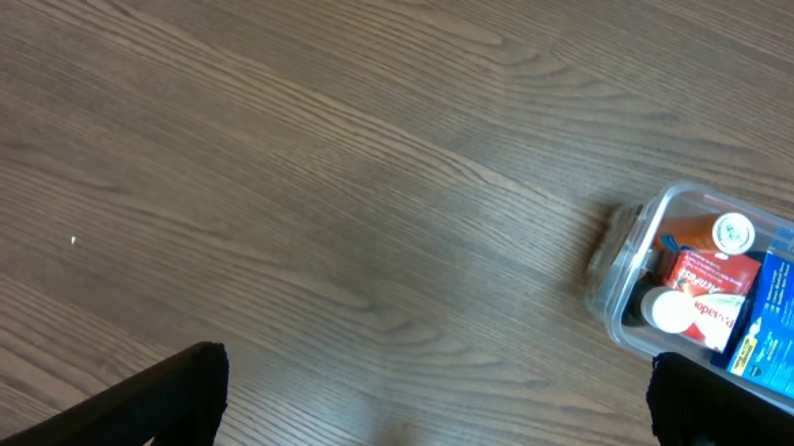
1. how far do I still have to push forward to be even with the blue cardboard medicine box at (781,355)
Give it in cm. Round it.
22 centimetres
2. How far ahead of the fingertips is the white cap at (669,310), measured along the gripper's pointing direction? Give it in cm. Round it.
17 centimetres
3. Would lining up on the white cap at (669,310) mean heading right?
yep
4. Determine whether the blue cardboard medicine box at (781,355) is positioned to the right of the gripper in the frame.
yep
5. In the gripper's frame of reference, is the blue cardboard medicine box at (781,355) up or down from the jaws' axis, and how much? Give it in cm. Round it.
21 centimetres down
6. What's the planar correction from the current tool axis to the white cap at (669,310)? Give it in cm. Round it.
16 centimetres right and 12 centimetres down
